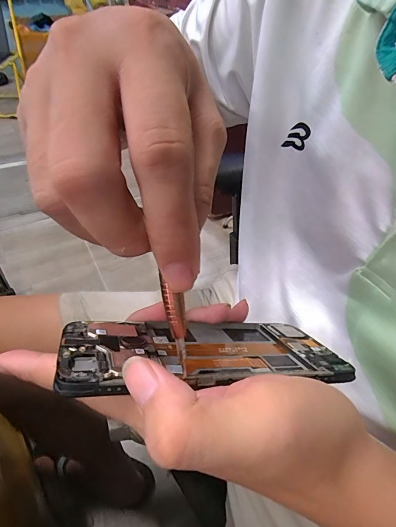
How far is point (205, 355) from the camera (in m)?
0.18
